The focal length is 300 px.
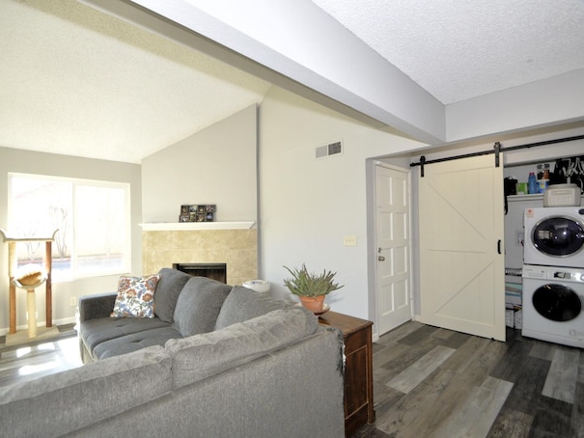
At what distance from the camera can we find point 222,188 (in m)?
4.56

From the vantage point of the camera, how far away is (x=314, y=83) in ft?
5.13

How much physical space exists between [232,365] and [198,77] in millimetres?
3203

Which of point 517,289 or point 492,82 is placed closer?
point 492,82

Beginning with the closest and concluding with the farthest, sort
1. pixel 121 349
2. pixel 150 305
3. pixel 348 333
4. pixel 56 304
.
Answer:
pixel 348 333 → pixel 121 349 → pixel 150 305 → pixel 56 304

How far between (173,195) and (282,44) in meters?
3.93

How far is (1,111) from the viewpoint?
315 centimetres

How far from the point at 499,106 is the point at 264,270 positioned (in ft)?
11.1

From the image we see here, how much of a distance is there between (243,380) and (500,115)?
2682 mm

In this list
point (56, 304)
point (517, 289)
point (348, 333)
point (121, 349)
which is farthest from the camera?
point (56, 304)

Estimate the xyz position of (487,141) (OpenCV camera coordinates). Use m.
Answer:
(2.14, -0.85, 3.28)

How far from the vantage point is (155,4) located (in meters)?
1.02

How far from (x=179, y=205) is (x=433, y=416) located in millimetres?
4108

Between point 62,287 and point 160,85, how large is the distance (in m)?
3.19

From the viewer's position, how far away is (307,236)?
12.7ft

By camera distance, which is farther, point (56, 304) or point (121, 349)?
point (56, 304)

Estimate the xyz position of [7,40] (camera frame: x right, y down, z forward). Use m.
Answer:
(-2.14, -1.35, 2.31)

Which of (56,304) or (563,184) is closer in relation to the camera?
(563,184)

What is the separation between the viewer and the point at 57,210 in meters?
4.37

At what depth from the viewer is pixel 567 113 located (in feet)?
7.06

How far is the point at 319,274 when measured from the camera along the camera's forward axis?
376cm

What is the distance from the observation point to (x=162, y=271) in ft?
10.8

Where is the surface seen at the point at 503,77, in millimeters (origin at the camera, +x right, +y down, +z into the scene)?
(1566, -1047, 2229)
